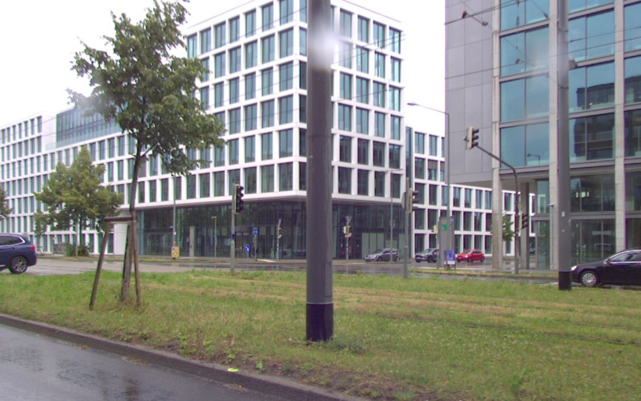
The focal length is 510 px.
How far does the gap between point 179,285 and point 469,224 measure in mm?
67168

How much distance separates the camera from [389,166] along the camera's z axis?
6092 cm

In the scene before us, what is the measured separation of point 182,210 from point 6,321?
56957 millimetres

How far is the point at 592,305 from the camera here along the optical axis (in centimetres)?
1255

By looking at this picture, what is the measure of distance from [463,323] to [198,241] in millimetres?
58730

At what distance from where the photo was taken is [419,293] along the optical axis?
14.9 m

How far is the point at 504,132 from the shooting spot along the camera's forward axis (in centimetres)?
4004

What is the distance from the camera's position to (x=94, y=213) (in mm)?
53294

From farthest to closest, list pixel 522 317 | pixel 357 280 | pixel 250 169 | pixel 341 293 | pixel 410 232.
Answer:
pixel 410 232
pixel 250 169
pixel 357 280
pixel 341 293
pixel 522 317

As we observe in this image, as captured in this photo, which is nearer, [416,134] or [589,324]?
[589,324]

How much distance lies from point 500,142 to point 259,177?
2587 cm

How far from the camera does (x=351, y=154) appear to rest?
57.9 metres

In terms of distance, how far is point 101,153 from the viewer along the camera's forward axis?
257 feet

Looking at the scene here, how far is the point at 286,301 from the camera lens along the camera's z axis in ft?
40.5

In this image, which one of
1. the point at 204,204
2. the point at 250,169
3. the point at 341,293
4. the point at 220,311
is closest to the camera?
the point at 220,311

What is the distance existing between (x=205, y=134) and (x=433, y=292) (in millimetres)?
9036

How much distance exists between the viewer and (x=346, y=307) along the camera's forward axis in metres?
11.1

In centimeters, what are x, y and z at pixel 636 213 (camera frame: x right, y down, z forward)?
(2153, 91, 3555)

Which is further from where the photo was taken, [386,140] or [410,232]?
[410,232]

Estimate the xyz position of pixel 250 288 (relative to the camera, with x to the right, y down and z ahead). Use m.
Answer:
(-2.24, 2.75, 16.28)

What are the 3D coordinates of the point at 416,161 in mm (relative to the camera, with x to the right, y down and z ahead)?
(13175, -5202, 71165)

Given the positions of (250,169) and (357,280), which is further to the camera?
(250,169)

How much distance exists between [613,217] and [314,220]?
36544 mm
